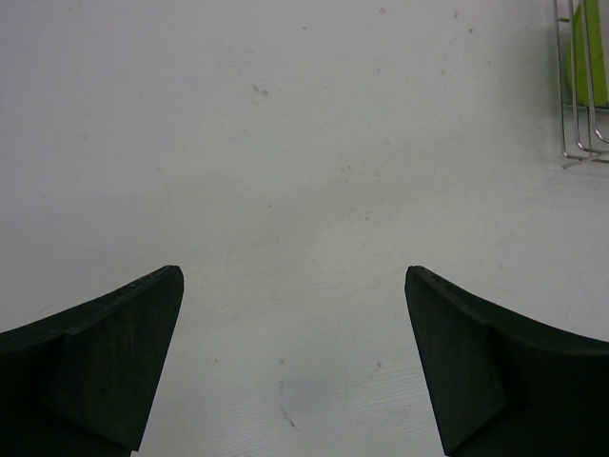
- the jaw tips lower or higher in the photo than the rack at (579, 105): Lower.
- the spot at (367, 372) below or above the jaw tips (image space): Below.
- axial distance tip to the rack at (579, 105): 28.4 cm.
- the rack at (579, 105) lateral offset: 30.6 cm right.
